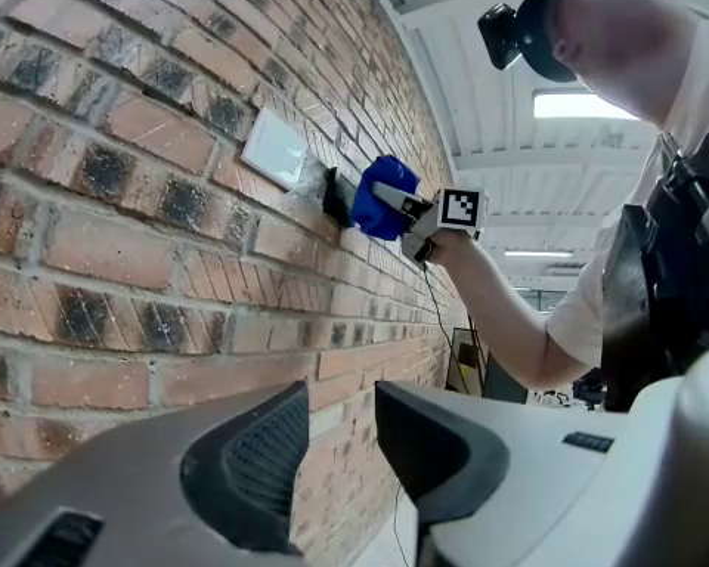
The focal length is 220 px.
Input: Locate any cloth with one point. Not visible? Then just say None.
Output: (377, 222)
